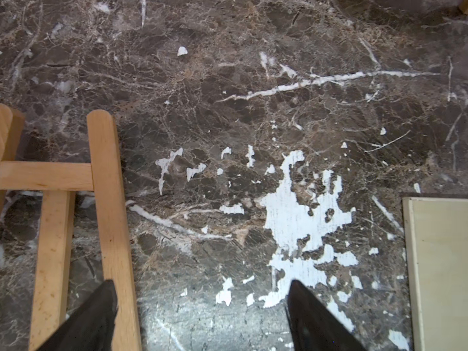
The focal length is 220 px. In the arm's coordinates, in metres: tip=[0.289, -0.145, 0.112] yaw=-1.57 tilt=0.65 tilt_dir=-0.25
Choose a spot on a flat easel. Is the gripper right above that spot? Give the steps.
Flat easel: at (46, 175)
Going straight down, the gripper lands at: (180, 245)
Error right in the picture: about -0.097 m
Error up in the picture: about 0.053 m
Picture right, in the arm's axes = (cos(yaw), sin(yaw)) = (cos(-1.57), sin(-1.57)) = (0.001, -1.000)
Picture up, in the arm's axes = (-sin(yaw), cos(yaw)) = (1.000, 0.001)
Move = error right * picture right + error up * picture up = -0.097 * (0.001, -1.000) + 0.053 * (1.000, 0.001) = (0.053, 0.097) m
Target = tip + move = (0.289, -0.145) + (0.053, 0.097) = (0.342, -0.048) m
Distance to move = sqrt(0.053^2 + 0.097^2) = 0.111 m
Lined up (within 0.02 m)? 0.111 >= 0.02, so no
